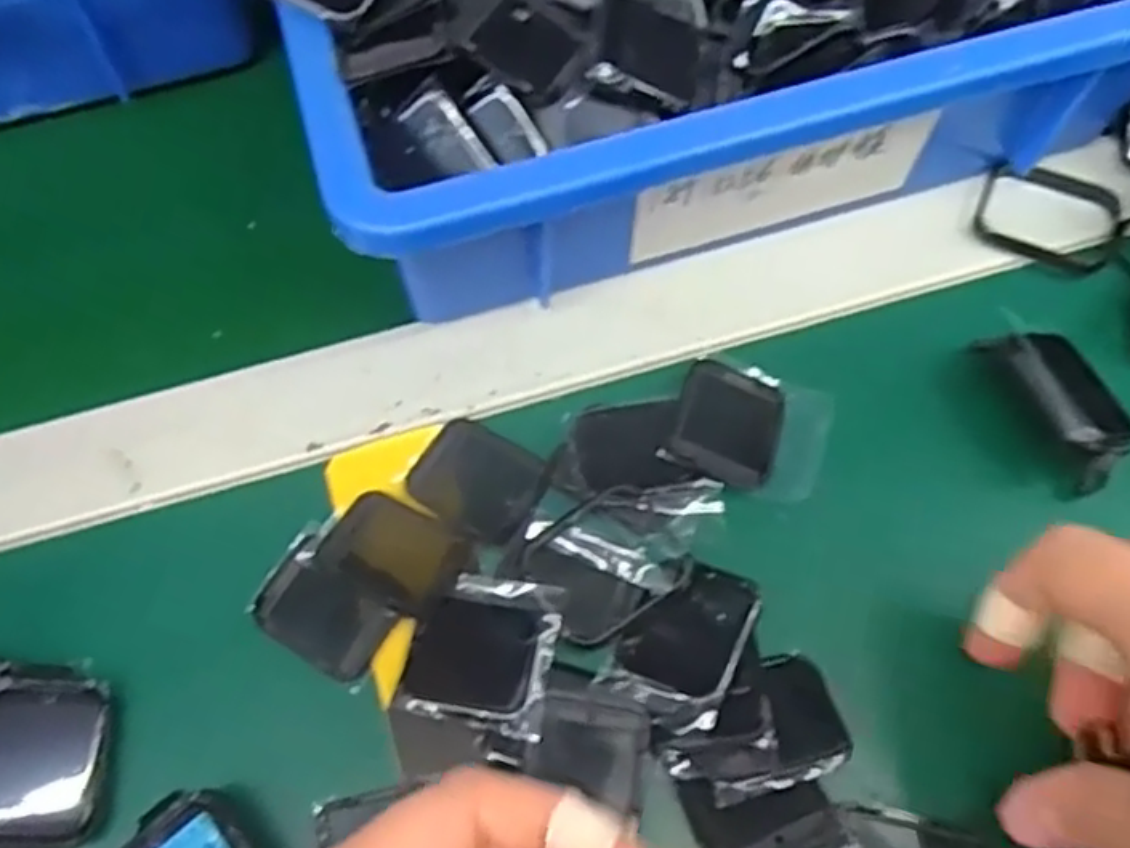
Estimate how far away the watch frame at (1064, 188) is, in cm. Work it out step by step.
Endpoints: (980, 191), (1122, 239)
Physical size ≈ 5.1 cm
Size in pixels = sqrt((1122 - 980)^2 + (239 - 191)^2) = 150 px
Focal length ≈ 930 px
Distance from the camera = focal length * physical size / size in pixels = 930 * 5.1 / 150 = 31.6 cm
